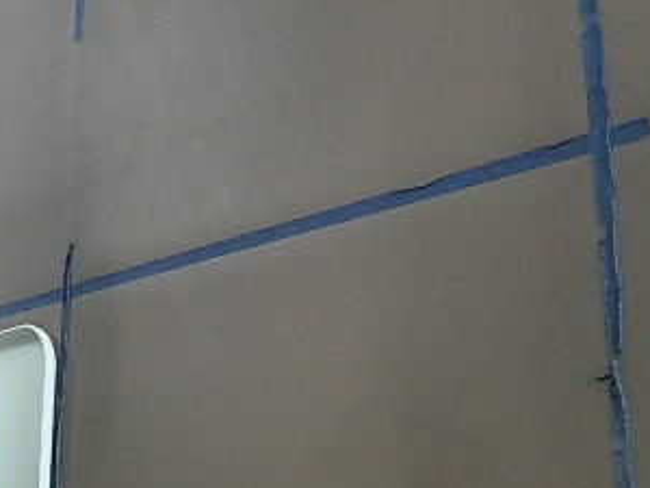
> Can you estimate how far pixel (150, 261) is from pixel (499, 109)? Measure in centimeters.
Around 26.1 centimeters, point to point.
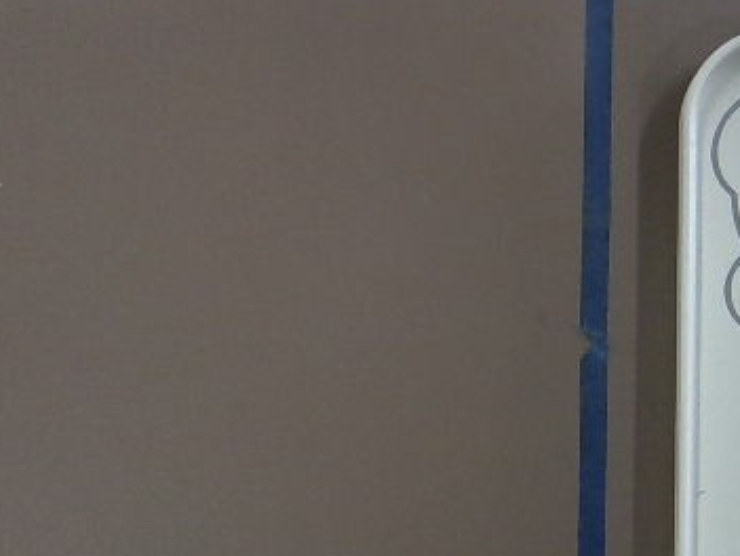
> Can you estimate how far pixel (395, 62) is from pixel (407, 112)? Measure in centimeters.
Around 1.9 centimeters, point to point.
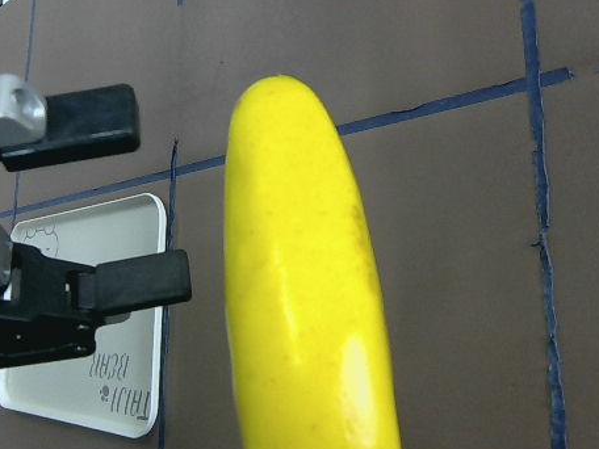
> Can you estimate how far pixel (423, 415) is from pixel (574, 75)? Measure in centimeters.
Around 25.8 centimeters, point to point.
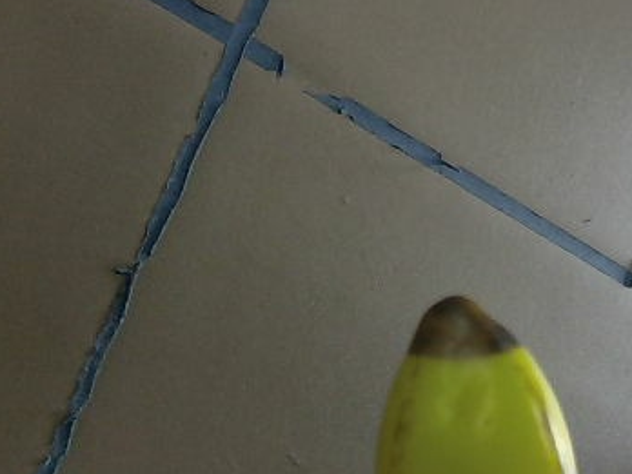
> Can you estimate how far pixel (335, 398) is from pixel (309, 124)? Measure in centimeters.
Around 13.3 centimeters, point to point.
